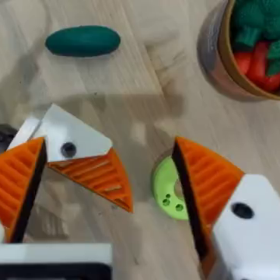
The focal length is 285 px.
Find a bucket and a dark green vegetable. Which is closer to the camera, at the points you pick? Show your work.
Bucket: pixel (222, 66), depth ~ 29.9 cm
Dark green vegetable: pixel (81, 40), depth ~ 33.2 cm
Comparison: 29.9 < 33.2
Closer: bucket
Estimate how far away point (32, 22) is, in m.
0.355
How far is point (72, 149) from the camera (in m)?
0.202
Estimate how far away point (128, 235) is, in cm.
39.0
